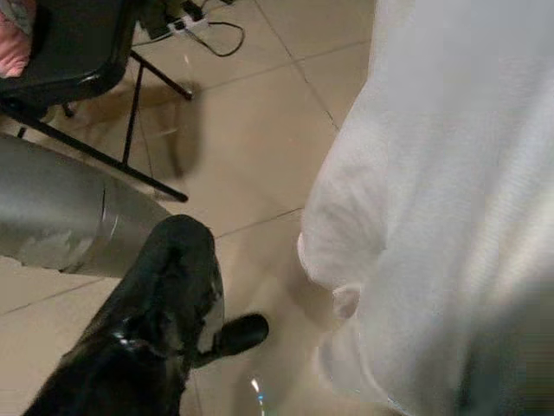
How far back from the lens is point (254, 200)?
868 mm.
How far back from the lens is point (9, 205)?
250 mm.
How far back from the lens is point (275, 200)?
863 mm.
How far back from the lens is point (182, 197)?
896 mm.
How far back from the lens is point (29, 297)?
835 mm.
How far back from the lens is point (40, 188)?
266 mm.
